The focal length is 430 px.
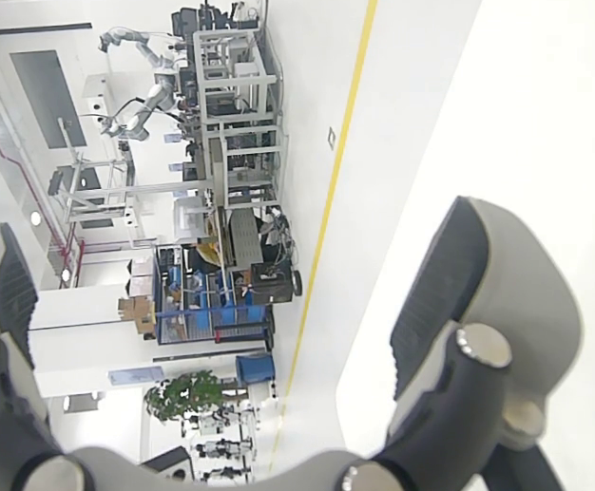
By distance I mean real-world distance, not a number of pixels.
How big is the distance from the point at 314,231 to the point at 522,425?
349.0 centimetres

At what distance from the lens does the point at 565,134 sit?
29.2 cm

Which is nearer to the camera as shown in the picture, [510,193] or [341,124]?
[510,193]

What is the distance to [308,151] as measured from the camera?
137.83 inches

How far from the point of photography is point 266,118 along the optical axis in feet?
13.849

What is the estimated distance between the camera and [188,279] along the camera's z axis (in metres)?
5.660

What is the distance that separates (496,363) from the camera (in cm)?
8.0

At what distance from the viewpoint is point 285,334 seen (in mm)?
5231

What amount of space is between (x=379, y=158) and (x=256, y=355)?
15.063 feet

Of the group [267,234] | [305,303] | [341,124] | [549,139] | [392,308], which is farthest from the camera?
[267,234]

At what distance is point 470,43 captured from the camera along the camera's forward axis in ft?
1.171

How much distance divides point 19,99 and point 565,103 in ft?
26.177

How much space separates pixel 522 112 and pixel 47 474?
1.139 ft

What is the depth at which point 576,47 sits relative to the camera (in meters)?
0.273

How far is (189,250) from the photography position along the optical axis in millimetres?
5556

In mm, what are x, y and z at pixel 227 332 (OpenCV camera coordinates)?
(-1043, 1188, 6020)

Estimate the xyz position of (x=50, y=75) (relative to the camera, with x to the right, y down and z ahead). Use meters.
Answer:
(-4.068, -2.803, 6.049)

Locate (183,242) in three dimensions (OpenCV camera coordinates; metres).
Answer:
(-1.405, -0.054, 4.976)

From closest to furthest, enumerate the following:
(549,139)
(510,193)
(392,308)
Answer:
(549,139), (510,193), (392,308)

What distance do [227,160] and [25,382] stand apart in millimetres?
4740

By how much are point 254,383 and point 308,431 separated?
1779 millimetres

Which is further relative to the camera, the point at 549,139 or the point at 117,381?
the point at 117,381

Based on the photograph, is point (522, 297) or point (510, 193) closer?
point (522, 297)
